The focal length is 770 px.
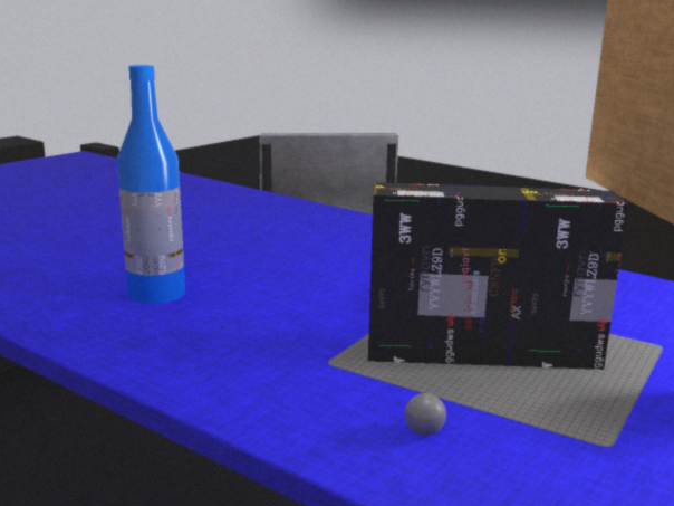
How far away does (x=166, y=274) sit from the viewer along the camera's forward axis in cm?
102.5

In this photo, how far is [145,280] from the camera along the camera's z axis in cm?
102.1

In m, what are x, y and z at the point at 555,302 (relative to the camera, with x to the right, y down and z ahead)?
(0.240, 0.054, 0.839)

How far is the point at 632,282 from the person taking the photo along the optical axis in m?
1.14

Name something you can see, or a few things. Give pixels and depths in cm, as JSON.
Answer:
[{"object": "bottle", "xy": [150, 200], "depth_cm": 98.7}, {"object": "box", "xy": [493, 275], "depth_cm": 83.4}, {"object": "ball", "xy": [425, 414], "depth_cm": 70.8}]

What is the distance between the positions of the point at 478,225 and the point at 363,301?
0.28 m

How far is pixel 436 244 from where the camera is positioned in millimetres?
826

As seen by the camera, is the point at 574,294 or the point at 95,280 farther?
the point at 95,280

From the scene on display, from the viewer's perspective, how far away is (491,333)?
85.5 centimetres

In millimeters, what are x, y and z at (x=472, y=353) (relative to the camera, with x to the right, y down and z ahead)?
(153, 114, 864)

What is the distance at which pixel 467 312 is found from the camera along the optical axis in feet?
2.79

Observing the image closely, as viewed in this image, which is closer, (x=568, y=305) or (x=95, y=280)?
(x=568, y=305)

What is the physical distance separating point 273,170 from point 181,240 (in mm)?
1321

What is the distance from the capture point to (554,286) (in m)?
0.83

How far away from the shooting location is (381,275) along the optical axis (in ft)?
2.76

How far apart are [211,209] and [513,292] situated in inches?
30.73

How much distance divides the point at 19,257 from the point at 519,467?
0.85 metres

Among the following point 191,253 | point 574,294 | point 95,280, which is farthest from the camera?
point 191,253
